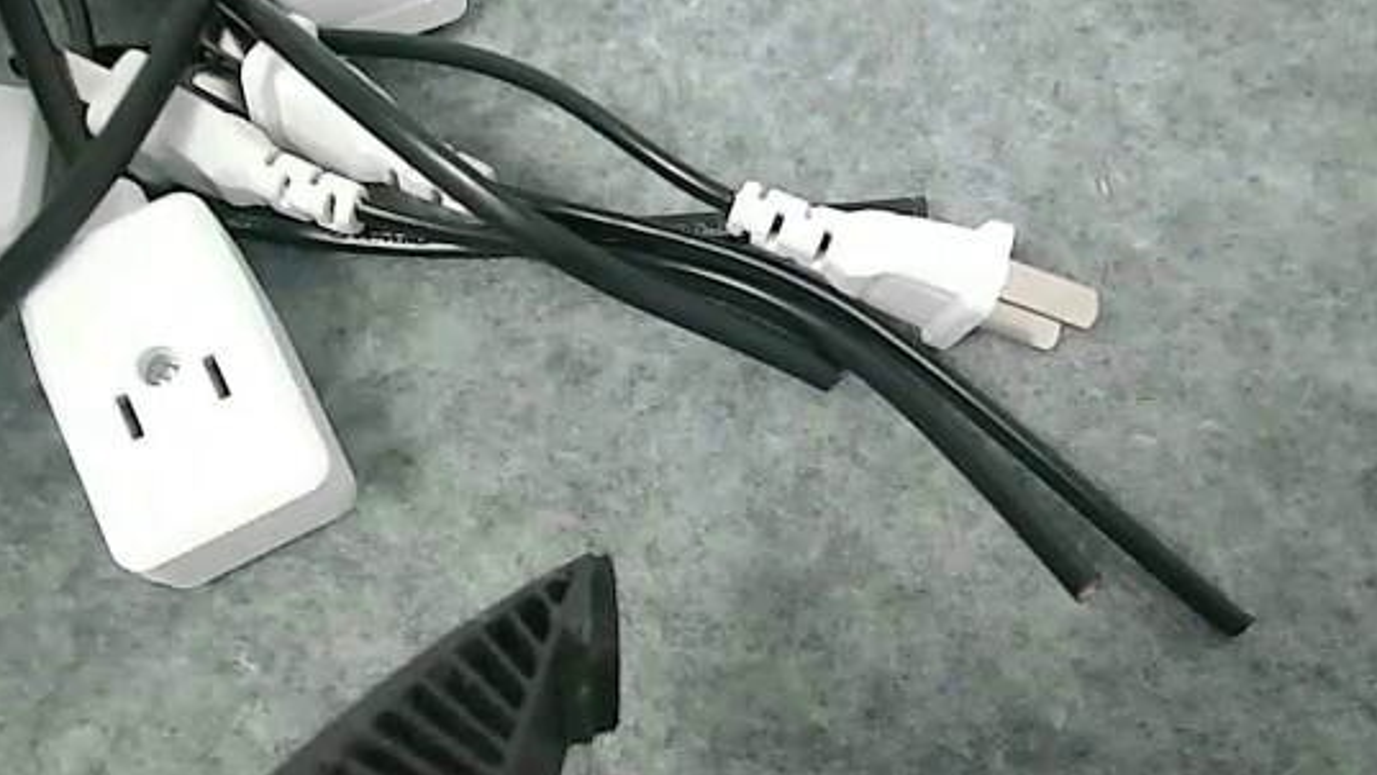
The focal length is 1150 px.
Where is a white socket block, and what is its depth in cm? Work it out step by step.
Pixel: (183, 393)
Edges: (95, 231), (255, 558)
Size in the image = √((255 - 95)² + (558 - 231)²) = 364 px
Physical size ≈ 5.1 cm
Distance from the camera = focal length × physical size / size in the image = 1150 × 5.1 / 364 = 16.1 cm
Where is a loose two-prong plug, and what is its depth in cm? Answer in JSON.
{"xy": [919, 270], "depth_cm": 16.6}
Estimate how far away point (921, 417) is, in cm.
16.9
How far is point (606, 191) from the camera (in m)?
0.189
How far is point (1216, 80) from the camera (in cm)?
19.7
